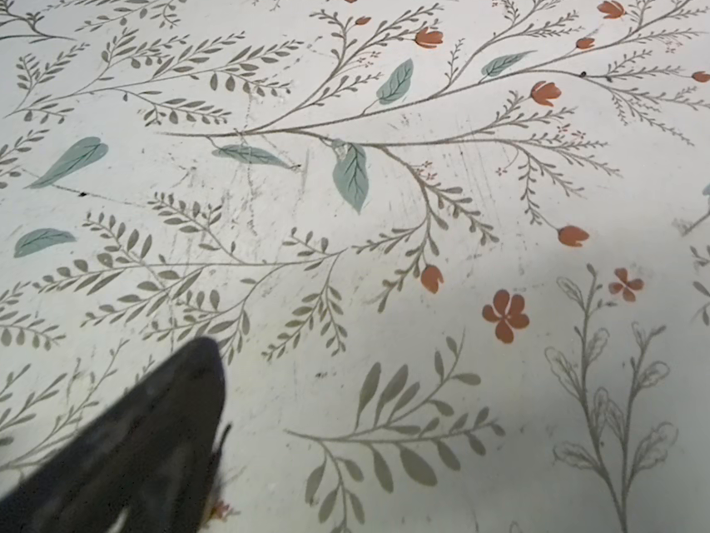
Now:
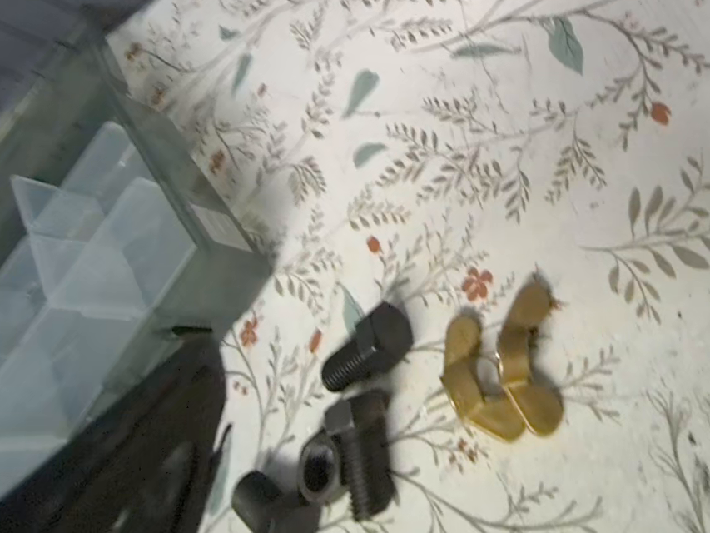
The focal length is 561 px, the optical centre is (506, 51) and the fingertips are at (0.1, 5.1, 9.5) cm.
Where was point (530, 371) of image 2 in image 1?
out of view
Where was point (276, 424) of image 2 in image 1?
out of view
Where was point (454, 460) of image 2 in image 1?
out of view
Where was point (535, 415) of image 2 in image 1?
out of view
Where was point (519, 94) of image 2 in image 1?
[279, 217]
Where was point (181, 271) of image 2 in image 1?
out of view
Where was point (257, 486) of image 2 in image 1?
out of view
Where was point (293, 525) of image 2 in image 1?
out of view
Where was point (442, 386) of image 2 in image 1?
out of view
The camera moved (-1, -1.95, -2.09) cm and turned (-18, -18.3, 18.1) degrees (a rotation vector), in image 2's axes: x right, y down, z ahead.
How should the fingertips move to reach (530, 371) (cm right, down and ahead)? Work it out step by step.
Same point in image 1: out of view, so can't triangulate
Depth by eye ≈ 21.8 cm
Right of the camera ≈ 0.9 cm
Down from the camera ≈ 11.6 cm
From the fingertips = (right, down, depth) − fingertips = (0.9, 11.6, 21.8) − (0.1, 5.1, 9.5) = (0.8, 6.5, 12.3) cm
If I closed now, would that point be between the fingertips? no
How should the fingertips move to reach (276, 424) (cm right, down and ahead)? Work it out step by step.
Same point in image 1: out of view, so can't triangulate
Depth by eye ≈ 27.2 cm
Right of the camera ≈ -11.1 cm
Down from the camera ≈ 16.9 cm
From the fingertips = (right, down, depth) − fingertips = (-11.1, 16.9, 27.2) − (0.1, 5.1, 9.5) = (-11.2, 11.8, 17.7) cm
If I closed now, would that point be between the fingertips? no
